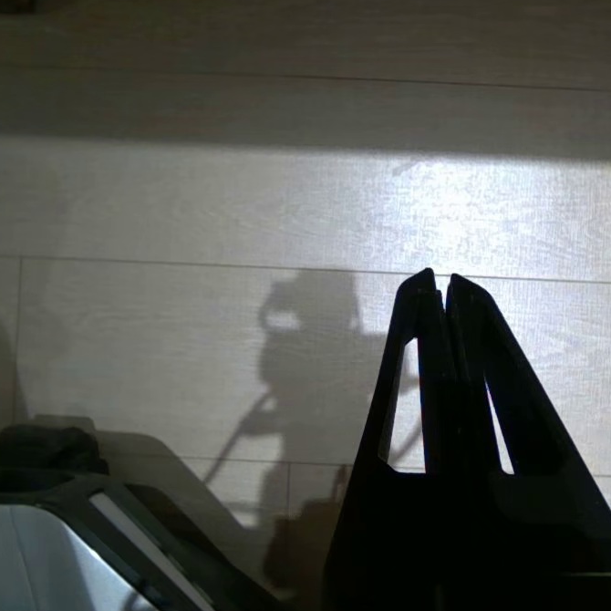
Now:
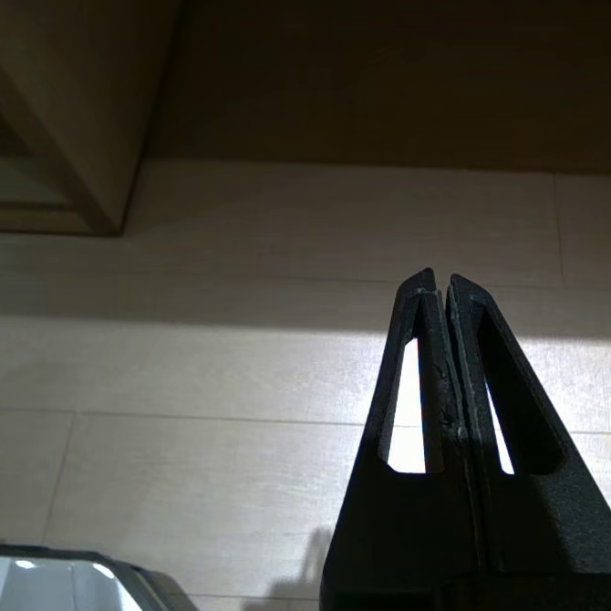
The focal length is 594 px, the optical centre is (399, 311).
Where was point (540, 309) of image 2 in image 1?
[595, 120]
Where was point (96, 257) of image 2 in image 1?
[5, 45]
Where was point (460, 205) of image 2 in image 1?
out of view
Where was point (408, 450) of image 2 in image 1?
hidden
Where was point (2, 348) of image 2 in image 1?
out of view
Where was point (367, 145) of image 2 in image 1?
out of view
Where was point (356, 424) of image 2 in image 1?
[358, 275]
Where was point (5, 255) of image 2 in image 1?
out of view
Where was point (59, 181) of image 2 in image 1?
out of view
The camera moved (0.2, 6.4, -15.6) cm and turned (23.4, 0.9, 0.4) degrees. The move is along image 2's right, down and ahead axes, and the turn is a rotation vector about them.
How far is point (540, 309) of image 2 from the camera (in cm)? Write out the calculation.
Match in image 1: (595, 120)
Lens distortion: small
Corrected for the turn = (595, 120) rotated by (-23.4, -0.9, -0.4) degrees = (576, 368)
Disparity in y = 368 - 309 = 59 px
Pixels from centre = 368 - 311 = 57 px
Depth = (focal length * move down - pixels from centre * move ahead) / disparity = (594 * 6.4 - 57 * (-15.6)) / 59 = (3801.6 - (-889.2)) / 59 = 4690.8 / 59 = 79.5 cm
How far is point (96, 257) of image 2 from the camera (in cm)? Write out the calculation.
Match in image 1: (5, 45)
Lens distortion: small
Corrected for the turn = (5, 45) rotated by (-23.4, -0.9, -0.4) degrees = (26, 305)
Disparity in x = 26 - 96 = -70 px
Pixels from centre = 26 - 399 = -373 px
Depth = (focal length * move right - pixels from centre * move ahead) / disparity = (594 * 0.2 - (-373) * (-15.6)) / (-70) = (118.8 - 5818.8) / (-70) = -5700 / (-70) = 81.4 cm
